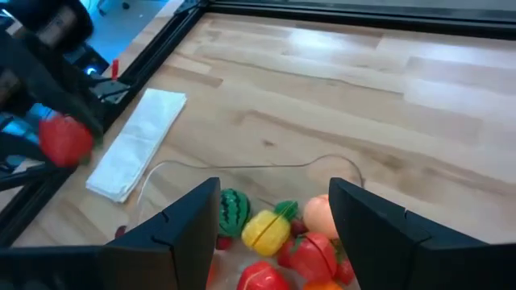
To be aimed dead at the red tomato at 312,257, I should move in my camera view down.
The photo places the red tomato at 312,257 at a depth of 0.26 metres.
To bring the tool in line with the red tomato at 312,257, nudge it right.
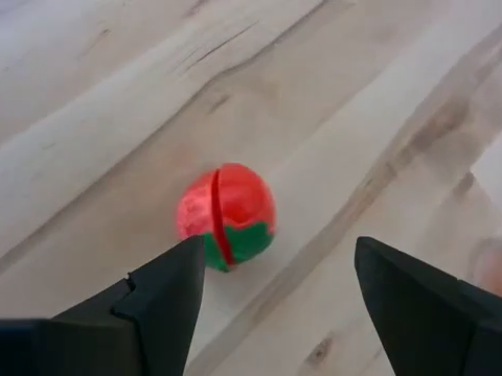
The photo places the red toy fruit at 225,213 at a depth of 0.13 metres.
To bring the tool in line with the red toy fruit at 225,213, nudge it left.
